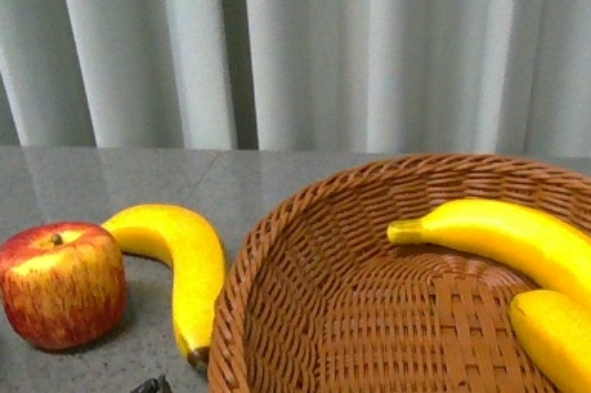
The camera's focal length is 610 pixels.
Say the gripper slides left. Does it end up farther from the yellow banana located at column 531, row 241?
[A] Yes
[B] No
[A] Yes

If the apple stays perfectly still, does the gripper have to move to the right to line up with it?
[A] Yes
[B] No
[B] No

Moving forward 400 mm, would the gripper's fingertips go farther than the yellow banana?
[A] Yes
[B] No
[A] Yes

